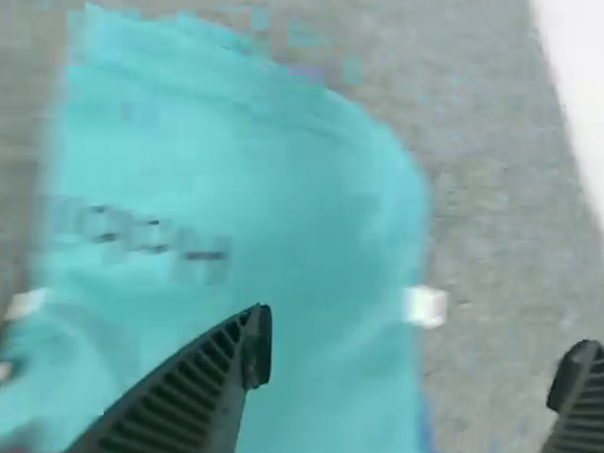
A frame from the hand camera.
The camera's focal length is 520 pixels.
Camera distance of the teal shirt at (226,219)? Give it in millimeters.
Looks like 273 mm.
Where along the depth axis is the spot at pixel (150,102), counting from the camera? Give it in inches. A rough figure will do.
Approximately 11 in.
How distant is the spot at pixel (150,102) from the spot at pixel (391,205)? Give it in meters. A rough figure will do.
Roughly 0.15 m.
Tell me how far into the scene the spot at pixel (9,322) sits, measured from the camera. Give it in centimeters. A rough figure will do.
The depth is 24 cm.
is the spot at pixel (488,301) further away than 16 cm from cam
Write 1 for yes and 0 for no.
1
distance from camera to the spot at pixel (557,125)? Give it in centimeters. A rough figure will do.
That's 39 cm.
